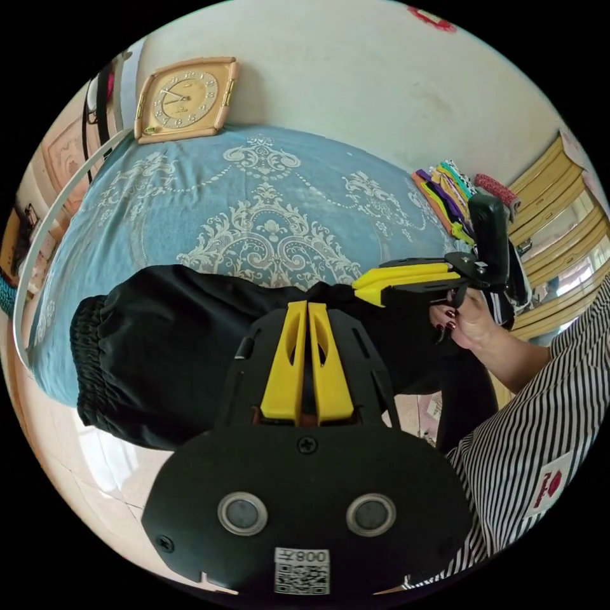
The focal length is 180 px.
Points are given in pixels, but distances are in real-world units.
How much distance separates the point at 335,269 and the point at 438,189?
3.102ft

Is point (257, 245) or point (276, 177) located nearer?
point (257, 245)

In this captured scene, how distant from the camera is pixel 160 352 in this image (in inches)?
7.98

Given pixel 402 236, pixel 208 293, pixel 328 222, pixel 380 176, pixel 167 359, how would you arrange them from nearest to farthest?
pixel 167 359 → pixel 208 293 → pixel 328 222 → pixel 402 236 → pixel 380 176

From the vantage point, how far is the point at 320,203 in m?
0.47

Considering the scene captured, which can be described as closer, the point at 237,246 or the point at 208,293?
the point at 208,293

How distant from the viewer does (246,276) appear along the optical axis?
1.084 feet

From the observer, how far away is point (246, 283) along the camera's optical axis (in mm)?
292

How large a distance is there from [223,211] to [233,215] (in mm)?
29

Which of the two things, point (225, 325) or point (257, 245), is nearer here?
point (225, 325)

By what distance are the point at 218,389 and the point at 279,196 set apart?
0.47 metres

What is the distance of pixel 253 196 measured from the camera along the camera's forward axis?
0.40 meters

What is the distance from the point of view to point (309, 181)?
49.1cm

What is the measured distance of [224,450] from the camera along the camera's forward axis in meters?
0.04

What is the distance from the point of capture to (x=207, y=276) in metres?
0.27

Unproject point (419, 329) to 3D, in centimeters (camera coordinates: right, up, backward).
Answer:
(28.8, -5.0, -40.2)

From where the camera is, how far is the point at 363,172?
63.5 centimetres

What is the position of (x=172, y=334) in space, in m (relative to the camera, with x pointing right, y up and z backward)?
(-0.199, -0.037, -0.219)

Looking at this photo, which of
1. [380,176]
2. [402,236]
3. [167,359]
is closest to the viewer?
[167,359]

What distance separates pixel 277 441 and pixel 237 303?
0.828ft

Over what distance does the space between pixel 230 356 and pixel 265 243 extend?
246 mm

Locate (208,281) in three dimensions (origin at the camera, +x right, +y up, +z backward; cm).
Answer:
(-16.0, 4.7, -26.4)

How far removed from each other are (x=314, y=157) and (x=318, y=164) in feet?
0.18
